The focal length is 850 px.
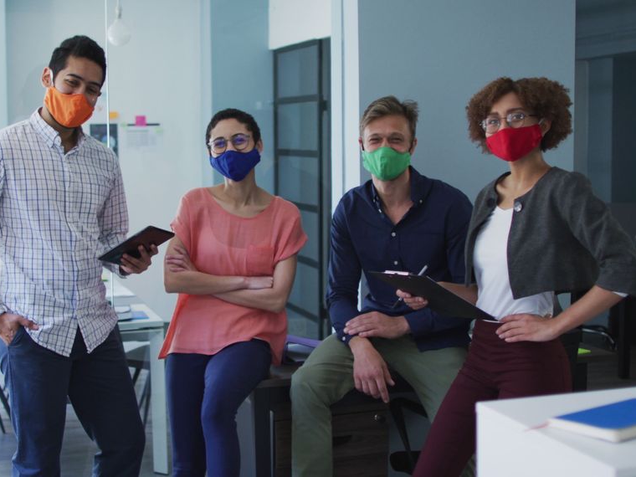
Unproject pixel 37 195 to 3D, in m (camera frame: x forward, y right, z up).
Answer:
(2.42, -0.81, 0.12)

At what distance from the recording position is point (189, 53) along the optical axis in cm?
360

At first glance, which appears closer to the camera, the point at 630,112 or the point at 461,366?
the point at 461,366

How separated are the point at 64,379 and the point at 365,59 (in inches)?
67.5

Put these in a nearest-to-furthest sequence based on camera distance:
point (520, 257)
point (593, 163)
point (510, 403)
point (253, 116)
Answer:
point (510, 403)
point (520, 257)
point (253, 116)
point (593, 163)

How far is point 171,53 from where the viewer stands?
3580mm

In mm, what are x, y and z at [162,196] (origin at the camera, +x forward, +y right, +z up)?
(3626, -666, 181)

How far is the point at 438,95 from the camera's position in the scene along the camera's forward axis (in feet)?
11.5

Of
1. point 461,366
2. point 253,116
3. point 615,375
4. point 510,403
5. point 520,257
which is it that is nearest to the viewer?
point 510,403

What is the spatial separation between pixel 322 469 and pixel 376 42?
167 centimetres

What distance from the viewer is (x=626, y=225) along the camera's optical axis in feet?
20.1

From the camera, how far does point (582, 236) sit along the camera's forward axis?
2.17 m

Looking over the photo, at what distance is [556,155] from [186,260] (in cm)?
175

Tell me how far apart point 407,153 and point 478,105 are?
1.39 ft

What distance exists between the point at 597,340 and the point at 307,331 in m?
1.31

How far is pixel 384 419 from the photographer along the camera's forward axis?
300 centimetres

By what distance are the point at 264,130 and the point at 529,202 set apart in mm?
1643

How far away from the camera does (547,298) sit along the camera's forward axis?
2366 millimetres

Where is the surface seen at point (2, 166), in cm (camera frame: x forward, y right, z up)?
(239, -90, 21)

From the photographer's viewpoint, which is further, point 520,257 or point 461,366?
point 461,366

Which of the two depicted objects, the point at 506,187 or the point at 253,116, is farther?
the point at 253,116

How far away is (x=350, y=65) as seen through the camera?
345cm

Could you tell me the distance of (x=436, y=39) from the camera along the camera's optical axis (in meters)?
3.48
